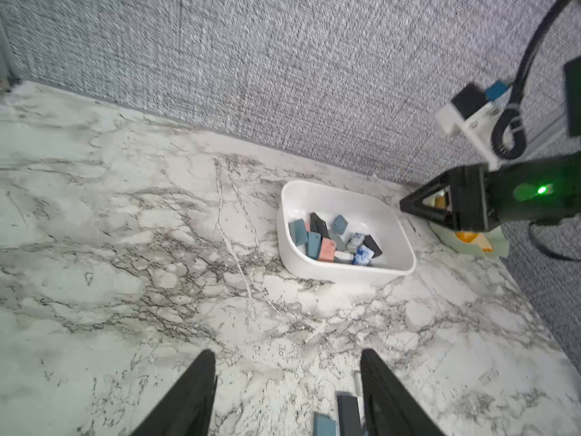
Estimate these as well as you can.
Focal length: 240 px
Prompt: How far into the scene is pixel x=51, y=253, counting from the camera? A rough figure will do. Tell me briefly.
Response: The scene depth at pixel x=51, y=253 is 27 centimeters.

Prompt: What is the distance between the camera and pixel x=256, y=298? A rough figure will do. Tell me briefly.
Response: Pixel x=256, y=298 has a depth from the camera of 34 centimeters.

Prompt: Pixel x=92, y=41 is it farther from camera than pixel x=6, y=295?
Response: yes

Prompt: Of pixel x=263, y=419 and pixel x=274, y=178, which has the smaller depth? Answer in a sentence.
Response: Comparing how far pixel x=263, y=419 and pixel x=274, y=178 are from the camera, the nearer is pixel x=263, y=419.

